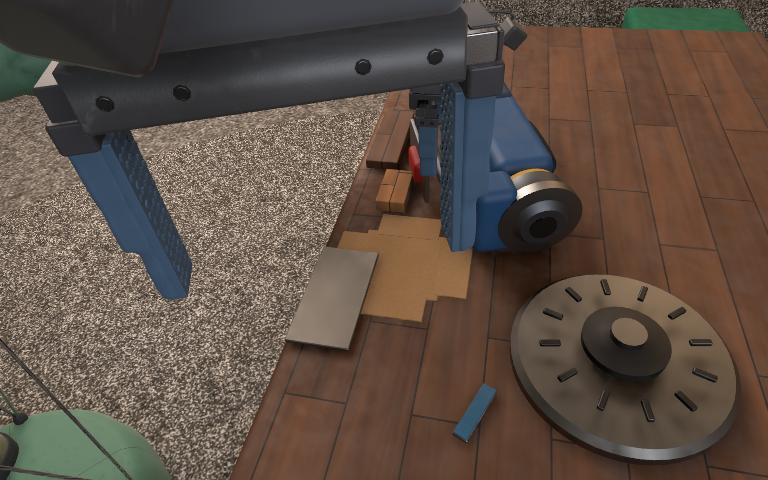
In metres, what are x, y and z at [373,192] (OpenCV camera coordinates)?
(-0.019, -0.084, 0.929)

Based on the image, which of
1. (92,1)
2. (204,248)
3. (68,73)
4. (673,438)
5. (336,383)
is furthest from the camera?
(204,248)

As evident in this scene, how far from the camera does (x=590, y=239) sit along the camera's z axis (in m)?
0.814

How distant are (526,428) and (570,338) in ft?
0.427

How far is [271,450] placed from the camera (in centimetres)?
60.4

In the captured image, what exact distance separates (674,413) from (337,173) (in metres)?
1.740

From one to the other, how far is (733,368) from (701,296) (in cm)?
13.1

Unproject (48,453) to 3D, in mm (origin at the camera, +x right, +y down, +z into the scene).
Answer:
(-729, 464, 1147)

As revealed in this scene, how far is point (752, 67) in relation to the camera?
1164 mm

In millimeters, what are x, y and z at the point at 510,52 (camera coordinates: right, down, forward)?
(309, -458, 1287)

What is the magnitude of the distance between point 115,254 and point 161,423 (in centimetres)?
75.7

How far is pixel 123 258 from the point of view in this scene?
74.44 inches

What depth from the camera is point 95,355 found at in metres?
1.594

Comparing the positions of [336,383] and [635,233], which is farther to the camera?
[635,233]

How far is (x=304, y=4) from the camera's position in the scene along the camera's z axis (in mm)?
134

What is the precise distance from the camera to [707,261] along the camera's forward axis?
0.768 m

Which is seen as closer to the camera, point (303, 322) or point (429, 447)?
point (429, 447)

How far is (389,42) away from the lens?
145mm

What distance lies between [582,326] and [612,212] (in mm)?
266

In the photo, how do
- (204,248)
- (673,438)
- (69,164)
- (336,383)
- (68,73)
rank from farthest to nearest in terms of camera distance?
(69,164)
(204,248)
(336,383)
(673,438)
(68,73)

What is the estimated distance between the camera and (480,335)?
699 millimetres

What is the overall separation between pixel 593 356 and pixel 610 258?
8.64 inches

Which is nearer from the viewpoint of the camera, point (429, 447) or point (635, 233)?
point (429, 447)
